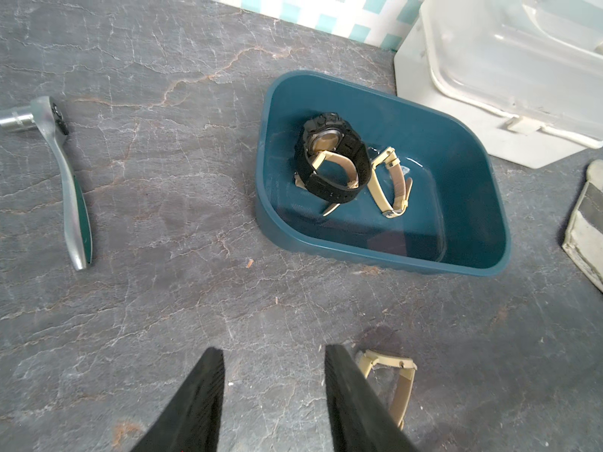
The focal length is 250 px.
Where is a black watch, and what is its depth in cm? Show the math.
Position in the image: (329, 134)
Edges: (309, 120), (353, 198)
Size in pixels = √((353 - 309)² + (198 - 120)²) = 90 px
Physical size ≈ 8.3 cm
Depth = focal length · physical size / size in pixels = 250 · 8.3 / 90 = 23.1 cm
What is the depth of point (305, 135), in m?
0.245
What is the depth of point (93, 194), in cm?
22.1
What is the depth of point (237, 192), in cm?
25.7
